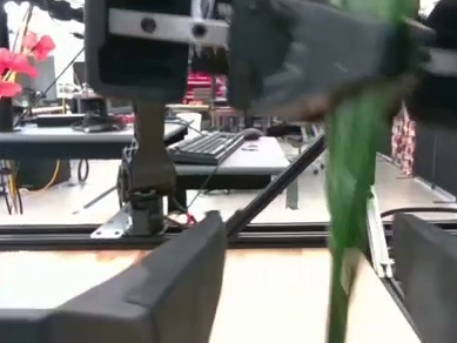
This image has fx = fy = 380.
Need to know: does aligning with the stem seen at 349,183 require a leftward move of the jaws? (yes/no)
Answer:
no
